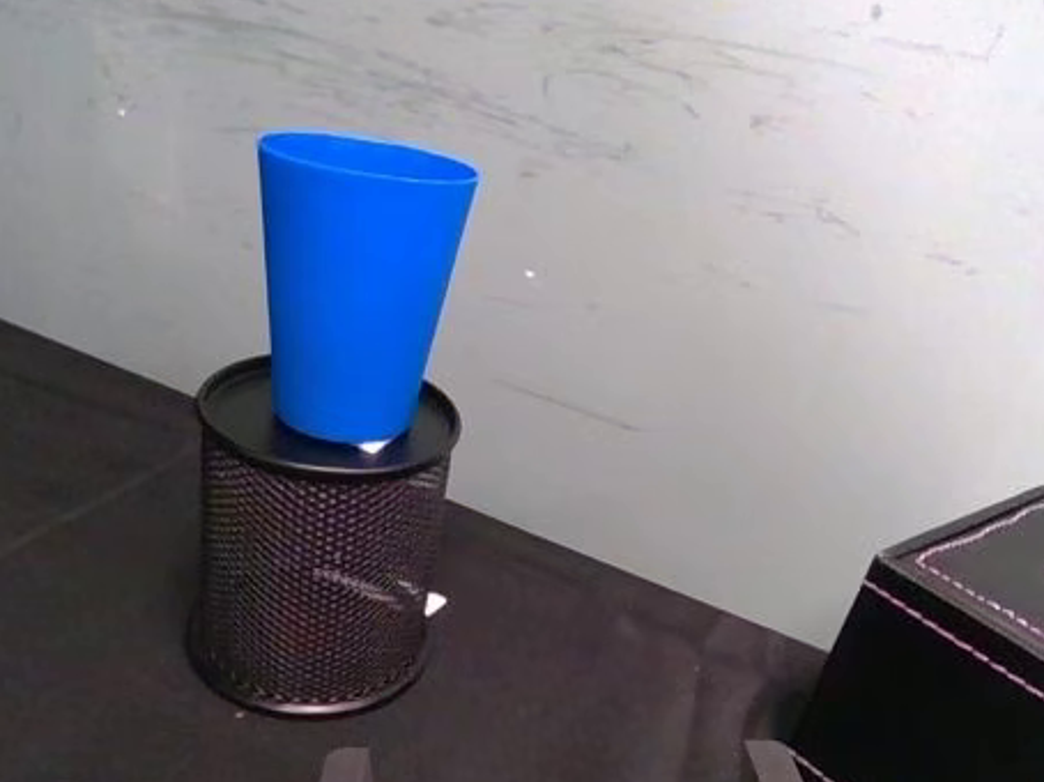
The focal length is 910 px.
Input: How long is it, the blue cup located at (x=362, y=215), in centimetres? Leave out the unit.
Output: 9.2
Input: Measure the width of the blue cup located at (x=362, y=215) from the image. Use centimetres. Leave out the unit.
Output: 5.0
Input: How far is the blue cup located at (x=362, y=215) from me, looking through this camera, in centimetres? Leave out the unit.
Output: 23.4
